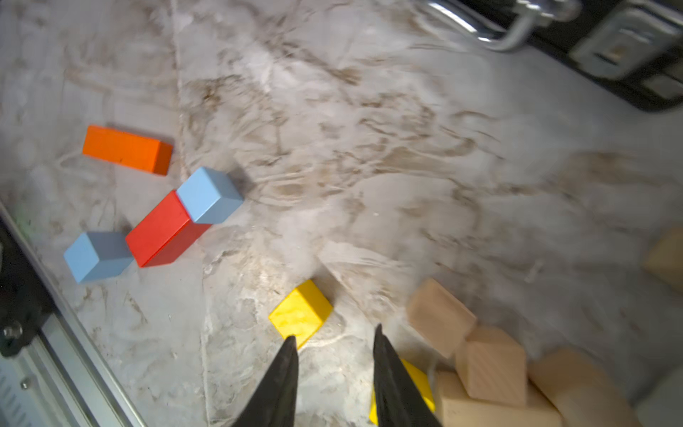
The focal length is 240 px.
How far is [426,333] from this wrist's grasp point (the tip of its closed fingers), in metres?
0.07

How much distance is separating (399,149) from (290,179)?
0.09 m

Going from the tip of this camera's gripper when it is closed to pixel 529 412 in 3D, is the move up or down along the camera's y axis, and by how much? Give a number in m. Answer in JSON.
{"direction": "down", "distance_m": 0.050}

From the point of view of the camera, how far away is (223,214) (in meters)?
0.20

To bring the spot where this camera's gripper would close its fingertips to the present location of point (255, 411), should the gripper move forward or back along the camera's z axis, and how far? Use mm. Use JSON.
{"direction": "back", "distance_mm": 34}

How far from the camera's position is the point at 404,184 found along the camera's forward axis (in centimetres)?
18.0

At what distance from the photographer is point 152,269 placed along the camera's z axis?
0.730ft

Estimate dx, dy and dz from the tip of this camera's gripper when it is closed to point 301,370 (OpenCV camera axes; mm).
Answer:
(-28, 64, 92)

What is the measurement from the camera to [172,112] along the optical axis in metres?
0.23

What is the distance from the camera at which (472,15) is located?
0.17 metres

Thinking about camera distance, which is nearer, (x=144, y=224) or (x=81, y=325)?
(x=144, y=224)

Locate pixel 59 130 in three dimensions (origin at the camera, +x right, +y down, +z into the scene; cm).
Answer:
(-30.2, -8.3, 26.0)

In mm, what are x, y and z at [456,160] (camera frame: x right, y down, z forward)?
(87, -35, 174)

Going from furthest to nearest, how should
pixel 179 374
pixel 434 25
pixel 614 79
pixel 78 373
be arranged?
pixel 78 373 > pixel 179 374 > pixel 434 25 > pixel 614 79

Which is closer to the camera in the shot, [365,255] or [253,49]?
[365,255]

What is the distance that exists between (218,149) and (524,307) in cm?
26.3

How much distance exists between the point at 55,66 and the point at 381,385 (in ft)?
1.42

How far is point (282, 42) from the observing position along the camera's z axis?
0.21m

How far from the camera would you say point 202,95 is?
8.81 inches

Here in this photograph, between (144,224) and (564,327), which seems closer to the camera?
(564,327)

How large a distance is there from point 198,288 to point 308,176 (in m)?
0.13

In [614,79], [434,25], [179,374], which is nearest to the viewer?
[614,79]

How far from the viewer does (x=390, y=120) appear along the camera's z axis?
0.609 ft

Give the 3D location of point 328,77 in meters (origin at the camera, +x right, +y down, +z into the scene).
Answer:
(-0.007, -0.104, 0.199)

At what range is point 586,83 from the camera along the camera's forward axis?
15.9 centimetres

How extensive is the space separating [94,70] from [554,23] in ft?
1.33

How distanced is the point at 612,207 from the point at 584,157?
3.4 cm
